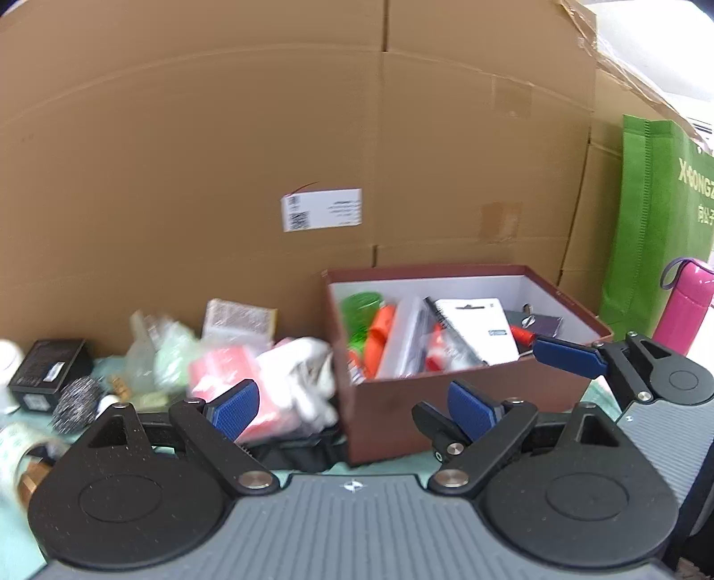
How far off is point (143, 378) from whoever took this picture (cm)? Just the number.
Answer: 30.8
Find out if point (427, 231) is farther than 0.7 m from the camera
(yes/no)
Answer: no
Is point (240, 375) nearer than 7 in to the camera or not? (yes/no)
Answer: no
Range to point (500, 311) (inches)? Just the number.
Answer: 13.8
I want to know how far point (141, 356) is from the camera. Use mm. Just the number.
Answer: 310
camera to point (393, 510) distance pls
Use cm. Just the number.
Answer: 5.1
